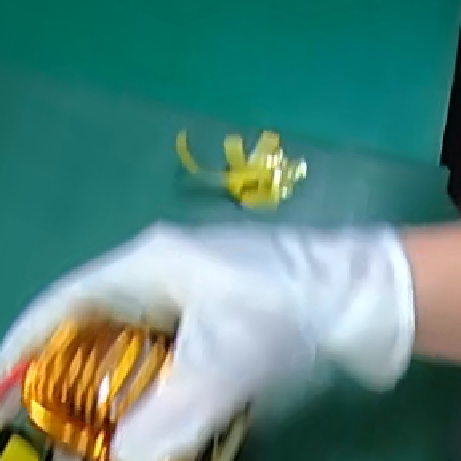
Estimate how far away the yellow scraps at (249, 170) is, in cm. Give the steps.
Opposite edges: (181, 166), (307, 167)
Actual size ≈ 7.1 cm
Size in pixels = sqrt((307 - 181)^2 + (167 - 166)^2) = 126 px
Focal length ≈ 910 px
Distance from the camera = focal length * actual size / size in pixels = 910 * 7.1 / 126 = 51.3 cm
